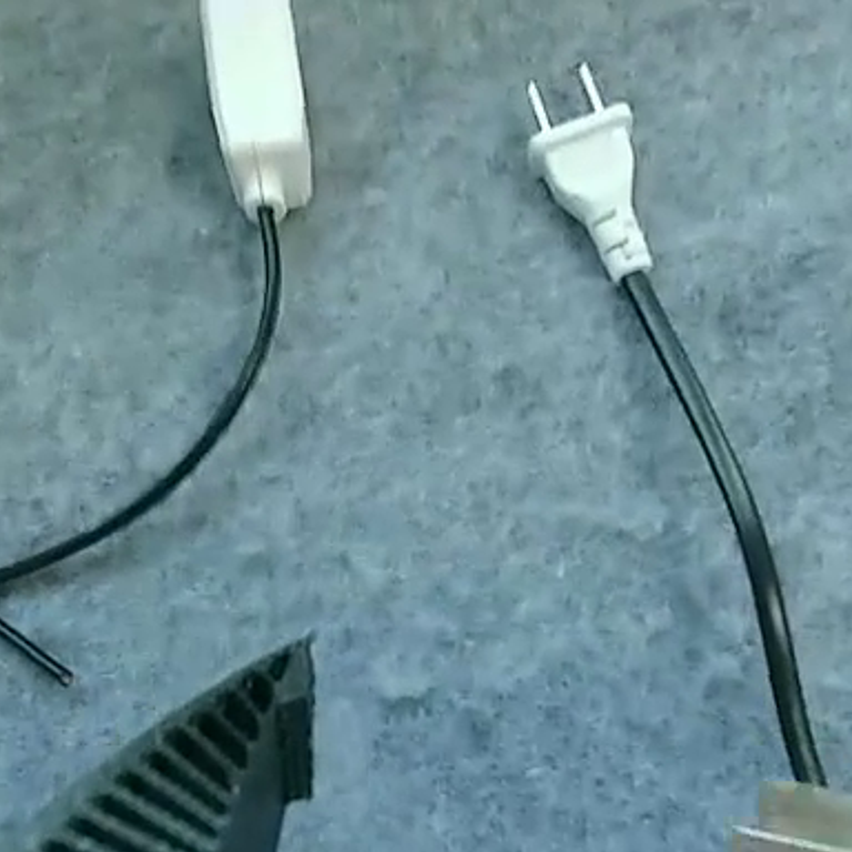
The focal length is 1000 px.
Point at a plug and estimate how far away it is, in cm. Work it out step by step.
Location: (582, 156)
Opposite edges: (545, 179), (633, 167)
Size in the image = sqrt((633 - 545)^2 + (179 - 167)^2) = 89 px
True size ≈ 1.9 cm
Distance = focal length * true size / size in the image = 1000 * 1.9 / 89 = 21.3 cm
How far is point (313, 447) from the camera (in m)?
0.225
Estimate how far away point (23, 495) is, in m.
0.241
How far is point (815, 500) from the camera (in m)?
0.197
